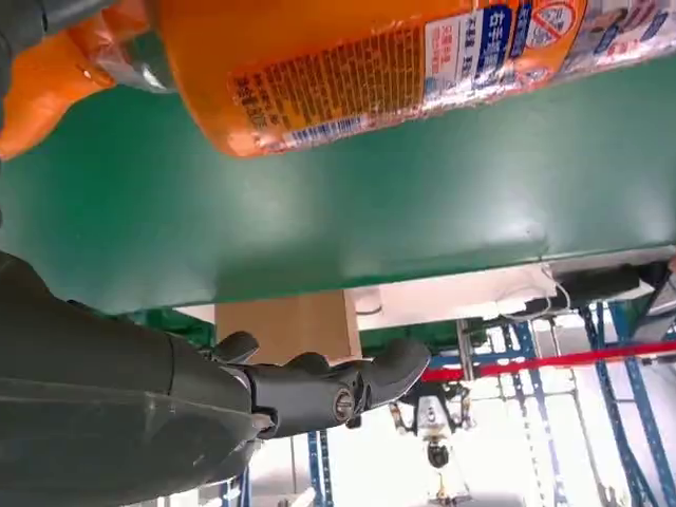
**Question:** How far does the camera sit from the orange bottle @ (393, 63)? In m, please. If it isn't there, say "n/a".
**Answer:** 0.141 meters.

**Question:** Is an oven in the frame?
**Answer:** Nope.

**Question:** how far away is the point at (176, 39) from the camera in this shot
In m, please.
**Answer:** 0.128 meters.

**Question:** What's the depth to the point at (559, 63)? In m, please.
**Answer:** 0.151 meters.

